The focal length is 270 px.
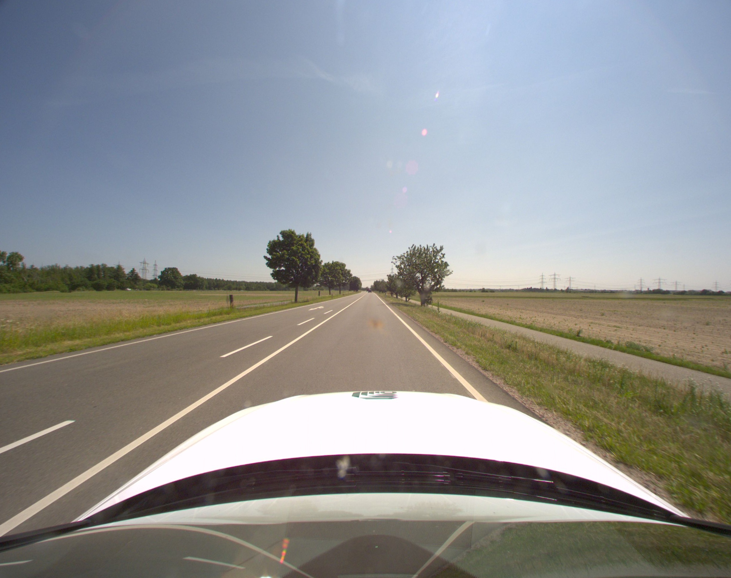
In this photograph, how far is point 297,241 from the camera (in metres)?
35.9

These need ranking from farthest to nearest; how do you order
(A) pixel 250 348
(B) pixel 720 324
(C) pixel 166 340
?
(B) pixel 720 324 > (C) pixel 166 340 > (A) pixel 250 348

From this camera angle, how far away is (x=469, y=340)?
26.7ft

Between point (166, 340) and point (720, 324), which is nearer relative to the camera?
point (166, 340)

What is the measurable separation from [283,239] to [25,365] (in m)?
32.1

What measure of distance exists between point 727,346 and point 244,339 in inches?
849

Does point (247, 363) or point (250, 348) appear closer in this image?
point (247, 363)

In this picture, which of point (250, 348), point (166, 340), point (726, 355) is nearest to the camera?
point (250, 348)

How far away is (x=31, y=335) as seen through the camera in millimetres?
7967

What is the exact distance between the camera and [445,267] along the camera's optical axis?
27671 mm

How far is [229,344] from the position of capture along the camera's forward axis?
26.0 ft

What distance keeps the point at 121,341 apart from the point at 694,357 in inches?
848

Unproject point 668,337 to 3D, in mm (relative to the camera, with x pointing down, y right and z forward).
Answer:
(2831, 17253, 15834)

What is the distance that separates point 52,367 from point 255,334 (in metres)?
4.73

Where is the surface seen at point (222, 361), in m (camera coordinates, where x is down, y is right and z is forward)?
(1.59, -3.20, 5.93)

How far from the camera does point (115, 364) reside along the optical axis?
591 cm

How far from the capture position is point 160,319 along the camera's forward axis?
41.3 feet

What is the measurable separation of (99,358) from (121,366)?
4.78 ft

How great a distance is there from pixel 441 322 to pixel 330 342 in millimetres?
7228

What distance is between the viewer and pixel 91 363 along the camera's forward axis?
19.5 feet

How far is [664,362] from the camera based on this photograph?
33.6 ft

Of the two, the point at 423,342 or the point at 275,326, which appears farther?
the point at 275,326

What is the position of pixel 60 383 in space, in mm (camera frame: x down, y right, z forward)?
(1587, -5166, 4556)
